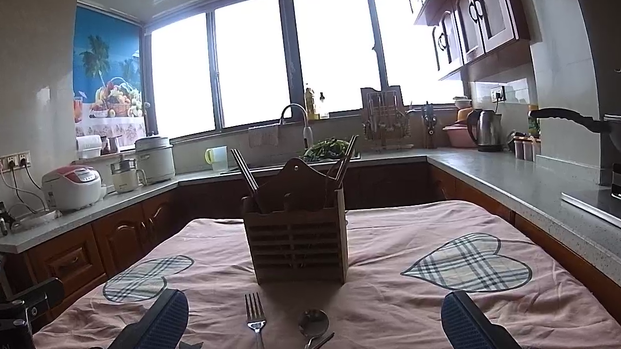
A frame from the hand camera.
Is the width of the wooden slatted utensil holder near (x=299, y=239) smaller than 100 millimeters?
nope

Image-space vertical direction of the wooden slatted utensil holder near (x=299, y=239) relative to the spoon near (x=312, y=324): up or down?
up

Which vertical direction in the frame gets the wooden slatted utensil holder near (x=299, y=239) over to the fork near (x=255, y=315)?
down

